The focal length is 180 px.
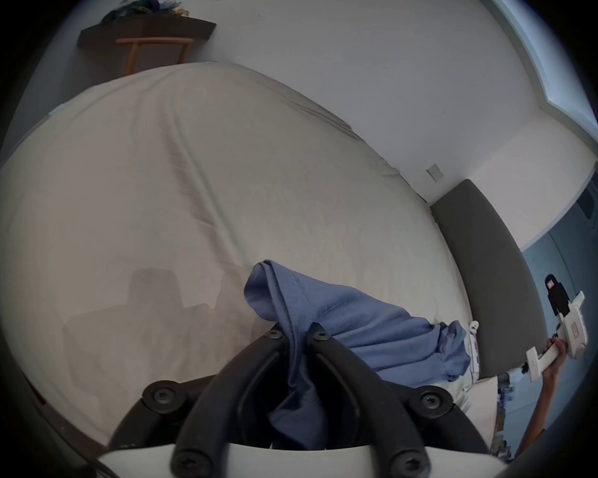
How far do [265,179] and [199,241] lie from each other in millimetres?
170

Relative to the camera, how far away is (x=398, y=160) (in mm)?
1214

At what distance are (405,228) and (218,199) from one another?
2.065 ft

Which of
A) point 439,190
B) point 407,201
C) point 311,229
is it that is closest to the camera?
point 311,229

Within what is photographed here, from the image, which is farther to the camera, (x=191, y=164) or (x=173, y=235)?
(x=191, y=164)

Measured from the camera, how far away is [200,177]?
227mm

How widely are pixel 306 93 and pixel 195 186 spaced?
3.795 feet

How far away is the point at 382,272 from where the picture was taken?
36.2 centimetres

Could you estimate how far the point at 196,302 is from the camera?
5.91 inches

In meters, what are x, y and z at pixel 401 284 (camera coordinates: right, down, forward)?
(0.245, 0.109, 0.385)

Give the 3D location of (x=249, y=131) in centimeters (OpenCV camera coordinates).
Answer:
(-11.5, -24.8, 36.6)

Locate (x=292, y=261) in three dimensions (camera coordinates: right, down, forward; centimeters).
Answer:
(-0.8, 3.1, 24.4)

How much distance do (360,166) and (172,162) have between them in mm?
668

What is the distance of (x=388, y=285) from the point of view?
13.75 inches

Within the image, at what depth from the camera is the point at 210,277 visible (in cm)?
17.1

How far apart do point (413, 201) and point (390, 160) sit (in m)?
0.424

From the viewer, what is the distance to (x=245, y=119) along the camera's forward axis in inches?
15.28

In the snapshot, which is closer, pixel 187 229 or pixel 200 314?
pixel 200 314

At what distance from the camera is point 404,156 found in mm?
1174

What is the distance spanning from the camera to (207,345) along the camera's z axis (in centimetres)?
13.5

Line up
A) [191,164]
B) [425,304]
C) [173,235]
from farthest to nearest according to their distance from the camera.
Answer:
1. [425,304]
2. [191,164]
3. [173,235]

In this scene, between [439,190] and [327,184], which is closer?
[327,184]

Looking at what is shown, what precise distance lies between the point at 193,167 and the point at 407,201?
100.7 cm
